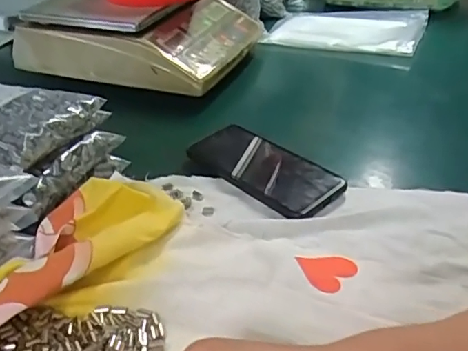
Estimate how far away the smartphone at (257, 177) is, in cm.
52.5
